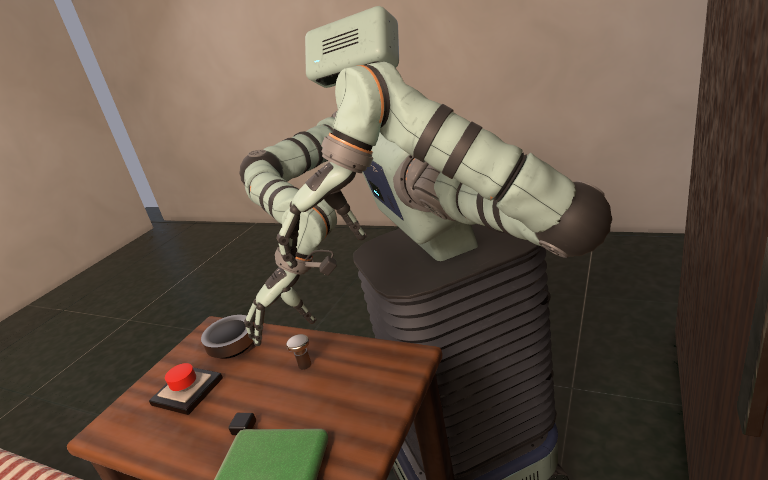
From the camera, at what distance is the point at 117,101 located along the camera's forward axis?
12.529 feet

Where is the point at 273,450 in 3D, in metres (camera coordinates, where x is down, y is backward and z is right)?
(0.326, -0.775, -0.171)

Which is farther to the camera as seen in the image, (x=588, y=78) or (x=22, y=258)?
(x=22, y=258)

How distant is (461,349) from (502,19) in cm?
192.3

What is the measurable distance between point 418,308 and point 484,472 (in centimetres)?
56.4

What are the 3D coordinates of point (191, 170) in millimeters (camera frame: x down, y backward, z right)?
(-536, -3862, -1483)

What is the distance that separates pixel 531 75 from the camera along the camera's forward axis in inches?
100.30

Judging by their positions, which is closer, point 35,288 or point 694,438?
point 694,438

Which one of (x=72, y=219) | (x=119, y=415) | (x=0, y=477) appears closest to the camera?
(x=119, y=415)

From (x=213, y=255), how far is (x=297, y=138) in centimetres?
256.0

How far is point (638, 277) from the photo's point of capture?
7.751 feet

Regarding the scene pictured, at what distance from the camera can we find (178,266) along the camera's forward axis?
134.26 inches

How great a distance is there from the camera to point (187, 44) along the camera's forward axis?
10.838 feet

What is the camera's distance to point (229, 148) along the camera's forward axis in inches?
141.66

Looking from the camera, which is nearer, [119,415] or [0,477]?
[119,415]

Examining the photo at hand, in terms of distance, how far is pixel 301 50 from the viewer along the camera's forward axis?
117.88 inches

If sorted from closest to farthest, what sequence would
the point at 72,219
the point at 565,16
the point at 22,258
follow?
the point at 565,16, the point at 22,258, the point at 72,219

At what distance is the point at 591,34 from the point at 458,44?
64.4 centimetres

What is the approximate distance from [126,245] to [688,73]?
386.8 cm

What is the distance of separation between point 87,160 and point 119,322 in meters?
1.443

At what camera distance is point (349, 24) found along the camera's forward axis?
2.983 ft

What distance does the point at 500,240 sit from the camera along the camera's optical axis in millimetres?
1184

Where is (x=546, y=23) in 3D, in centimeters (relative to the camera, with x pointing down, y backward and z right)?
(-104.0, -240.7, 78.0)
